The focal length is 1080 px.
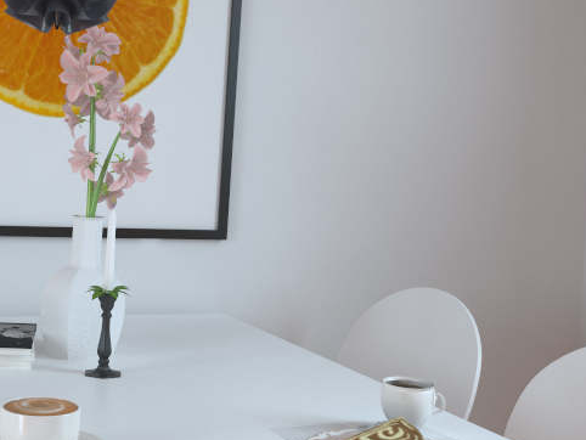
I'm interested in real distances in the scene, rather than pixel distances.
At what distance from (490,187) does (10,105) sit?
1228 millimetres

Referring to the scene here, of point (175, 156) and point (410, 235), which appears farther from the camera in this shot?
point (410, 235)

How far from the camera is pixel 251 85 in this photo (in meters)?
2.40

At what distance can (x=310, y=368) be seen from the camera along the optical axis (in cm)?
189

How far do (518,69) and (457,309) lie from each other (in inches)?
31.6

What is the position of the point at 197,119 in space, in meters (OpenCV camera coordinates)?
(-0.21, -0.22, 2.34)

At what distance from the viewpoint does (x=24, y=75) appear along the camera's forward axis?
2.15 m

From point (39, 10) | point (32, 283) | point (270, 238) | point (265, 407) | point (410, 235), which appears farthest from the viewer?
point (410, 235)

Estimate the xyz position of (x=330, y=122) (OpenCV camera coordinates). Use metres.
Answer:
(0.09, -0.23, 2.50)

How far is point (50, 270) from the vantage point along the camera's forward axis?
223 centimetres

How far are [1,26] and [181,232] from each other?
582mm

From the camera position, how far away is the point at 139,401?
1583 millimetres

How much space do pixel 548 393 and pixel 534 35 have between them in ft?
3.79

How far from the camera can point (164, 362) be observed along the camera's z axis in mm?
1853

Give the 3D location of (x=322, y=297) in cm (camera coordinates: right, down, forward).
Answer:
(7, 18, 254)

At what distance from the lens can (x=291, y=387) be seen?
1.75 metres

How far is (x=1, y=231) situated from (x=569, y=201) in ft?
4.88

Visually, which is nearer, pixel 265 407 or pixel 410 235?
pixel 265 407

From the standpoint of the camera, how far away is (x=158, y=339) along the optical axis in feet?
6.71

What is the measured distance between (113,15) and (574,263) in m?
1.40

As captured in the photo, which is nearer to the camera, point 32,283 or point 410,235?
point 32,283

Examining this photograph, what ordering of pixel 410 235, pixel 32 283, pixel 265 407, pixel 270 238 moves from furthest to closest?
pixel 410 235
pixel 270 238
pixel 32 283
pixel 265 407

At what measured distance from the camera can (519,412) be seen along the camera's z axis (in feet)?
6.33
